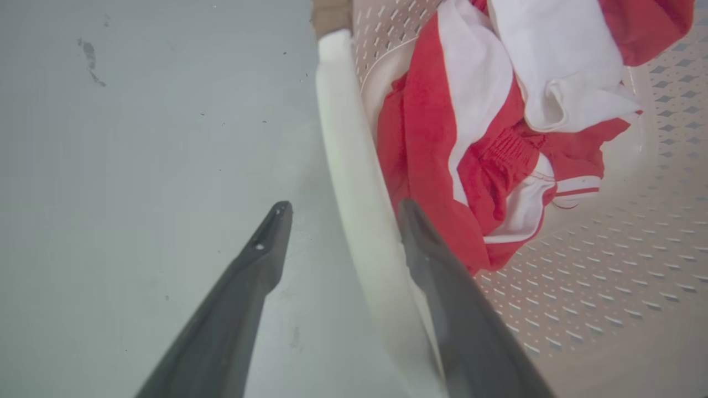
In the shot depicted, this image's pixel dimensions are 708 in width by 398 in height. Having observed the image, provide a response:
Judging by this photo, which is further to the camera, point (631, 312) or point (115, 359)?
point (115, 359)

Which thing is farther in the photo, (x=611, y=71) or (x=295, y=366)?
(x=295, y=366)

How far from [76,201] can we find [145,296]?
9.1 centimetres

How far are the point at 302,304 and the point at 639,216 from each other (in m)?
0.312

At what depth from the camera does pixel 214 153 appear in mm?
216

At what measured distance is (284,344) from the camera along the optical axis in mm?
243

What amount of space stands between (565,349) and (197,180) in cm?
27.4

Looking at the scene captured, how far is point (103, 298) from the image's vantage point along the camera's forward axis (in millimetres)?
204

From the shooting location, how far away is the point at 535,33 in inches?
6.41

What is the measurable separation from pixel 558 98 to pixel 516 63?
3.7 centimetres

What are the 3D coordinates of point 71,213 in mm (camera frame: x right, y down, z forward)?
(-219, 19, 200)

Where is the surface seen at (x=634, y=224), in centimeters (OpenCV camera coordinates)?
(24.7, 3.0, 22.6)

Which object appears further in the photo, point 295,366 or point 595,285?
point 295,366

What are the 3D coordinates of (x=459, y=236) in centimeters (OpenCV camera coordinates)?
(7.1, 3.1, 18.1)

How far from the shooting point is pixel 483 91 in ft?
0.568

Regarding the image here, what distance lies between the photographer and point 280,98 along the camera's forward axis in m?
0.219

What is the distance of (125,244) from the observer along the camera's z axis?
0.202m

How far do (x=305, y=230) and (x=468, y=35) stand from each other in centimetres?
18.5

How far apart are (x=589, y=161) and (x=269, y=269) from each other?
0.864ft

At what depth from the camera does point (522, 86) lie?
17.4cm

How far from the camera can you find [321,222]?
23.0cm
